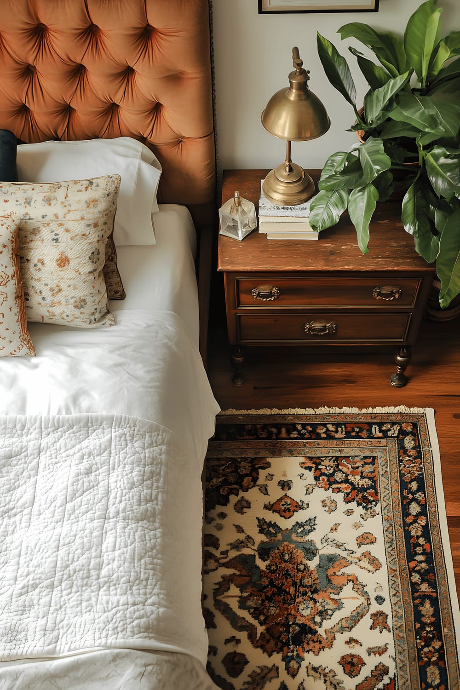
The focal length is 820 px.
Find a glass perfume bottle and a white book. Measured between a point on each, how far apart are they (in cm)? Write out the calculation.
Glass perfume bottle: pixel (237, 217), depth ≈ 219.1 cm
White book: pixel (282, 209), depth ≈ 219.1 cm
Gap in the image plane ≈ 12.1 cm
Depth gap = 219.1 − 219.1 = 0.0 cm
Straight-line distance = √(gap in the image plane² + depth gap²) = √(12.1² + 0.0²) = 12.1 cm
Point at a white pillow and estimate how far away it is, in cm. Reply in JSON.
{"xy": [100, 165], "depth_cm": 218.5}
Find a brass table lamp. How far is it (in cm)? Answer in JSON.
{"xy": [293, 127], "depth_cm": 199.6}
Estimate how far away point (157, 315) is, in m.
2.10
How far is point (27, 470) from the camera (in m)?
1.84
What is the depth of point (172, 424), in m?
1.94
